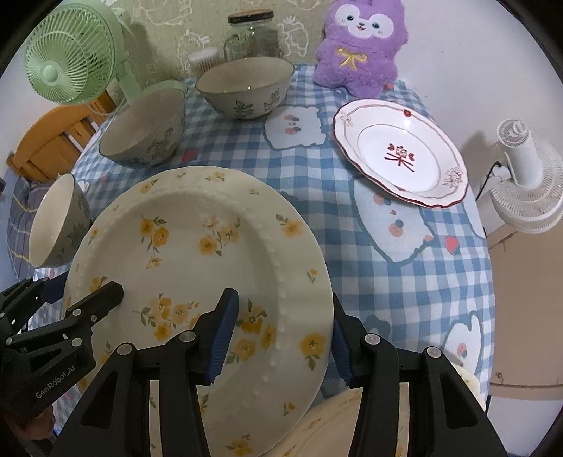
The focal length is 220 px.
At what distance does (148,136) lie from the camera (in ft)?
0.557

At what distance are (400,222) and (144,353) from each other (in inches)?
8.92

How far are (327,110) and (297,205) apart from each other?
162 millimetres

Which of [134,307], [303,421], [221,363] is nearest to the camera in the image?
[221,363]

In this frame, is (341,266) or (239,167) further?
(239,167)

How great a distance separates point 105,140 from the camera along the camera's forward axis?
18.9cm

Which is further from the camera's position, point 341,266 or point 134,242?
point 341,266

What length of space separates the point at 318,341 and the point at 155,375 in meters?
0.070

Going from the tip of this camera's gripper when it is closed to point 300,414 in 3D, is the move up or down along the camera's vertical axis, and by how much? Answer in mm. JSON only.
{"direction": "down", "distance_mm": 40}

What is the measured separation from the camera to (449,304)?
15.7cm

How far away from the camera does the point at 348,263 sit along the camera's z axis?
0.597ft

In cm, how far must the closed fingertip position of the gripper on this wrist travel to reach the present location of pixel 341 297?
6.7

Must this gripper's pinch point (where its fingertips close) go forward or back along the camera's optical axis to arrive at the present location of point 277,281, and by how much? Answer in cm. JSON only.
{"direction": "back", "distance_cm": 2.5}

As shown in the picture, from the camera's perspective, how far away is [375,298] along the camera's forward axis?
168mm

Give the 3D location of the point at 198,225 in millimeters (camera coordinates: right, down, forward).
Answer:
(-56, -11, 143)

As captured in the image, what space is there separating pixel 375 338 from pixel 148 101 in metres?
0.350

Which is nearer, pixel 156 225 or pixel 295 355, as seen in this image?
pixel 295 355

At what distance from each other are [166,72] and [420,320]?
61.3 cm

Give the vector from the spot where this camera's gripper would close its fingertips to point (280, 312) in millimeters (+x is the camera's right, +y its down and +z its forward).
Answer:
(0, -3, -32)

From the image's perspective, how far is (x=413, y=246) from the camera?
0.602ft

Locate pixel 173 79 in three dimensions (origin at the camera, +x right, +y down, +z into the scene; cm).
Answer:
(-22.2, -33.8, 31.9)

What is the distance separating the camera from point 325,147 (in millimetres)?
233

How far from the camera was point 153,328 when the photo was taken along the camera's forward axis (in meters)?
0.122

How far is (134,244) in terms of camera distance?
0.143 m

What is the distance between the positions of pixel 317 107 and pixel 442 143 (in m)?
0.184

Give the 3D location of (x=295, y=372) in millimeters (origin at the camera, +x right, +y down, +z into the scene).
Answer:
(7, 58, 83)

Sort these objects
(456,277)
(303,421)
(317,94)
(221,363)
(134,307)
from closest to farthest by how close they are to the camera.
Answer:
(221,363), (303,421), (134,307), (456,277), (317,94)
